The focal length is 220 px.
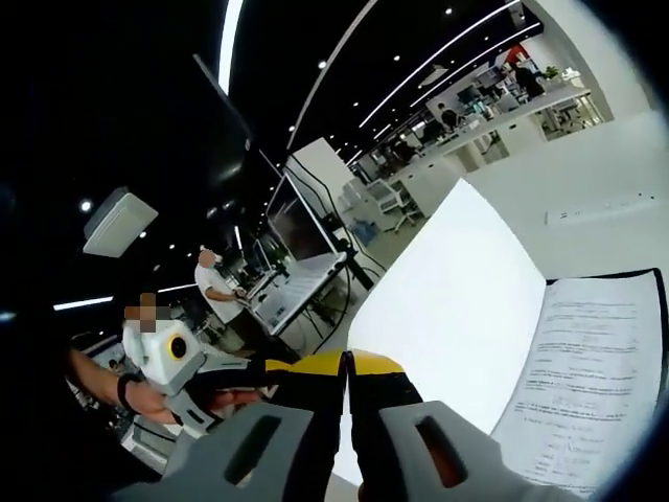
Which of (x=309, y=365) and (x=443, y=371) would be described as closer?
(x=309, y=365)

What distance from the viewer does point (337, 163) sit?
4494mm

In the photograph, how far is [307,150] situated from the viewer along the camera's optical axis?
14.353 ft

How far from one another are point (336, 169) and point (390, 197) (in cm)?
185.4

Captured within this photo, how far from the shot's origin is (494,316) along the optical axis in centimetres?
23.6

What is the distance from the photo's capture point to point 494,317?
0.23 m

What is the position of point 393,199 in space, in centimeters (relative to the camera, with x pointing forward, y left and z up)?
(306.5, -72.1, 82.5)

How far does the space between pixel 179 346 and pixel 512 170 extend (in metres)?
0.92

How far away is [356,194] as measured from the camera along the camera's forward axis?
3675 mm

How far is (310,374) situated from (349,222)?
4199 millimetres

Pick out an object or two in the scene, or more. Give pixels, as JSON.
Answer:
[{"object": "white page", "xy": [450, 303]}]

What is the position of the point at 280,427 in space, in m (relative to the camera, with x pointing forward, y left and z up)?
(0.046, 0.017, -0.047)

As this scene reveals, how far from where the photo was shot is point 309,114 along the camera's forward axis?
11.654 ft

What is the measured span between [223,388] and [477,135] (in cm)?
267.2

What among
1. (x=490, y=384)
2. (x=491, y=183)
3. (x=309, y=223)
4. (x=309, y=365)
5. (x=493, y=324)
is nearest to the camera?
(x=309, y=365)

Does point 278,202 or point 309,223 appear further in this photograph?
point 278,202

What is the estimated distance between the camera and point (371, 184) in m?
3.26

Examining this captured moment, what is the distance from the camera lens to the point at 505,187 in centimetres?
50.5
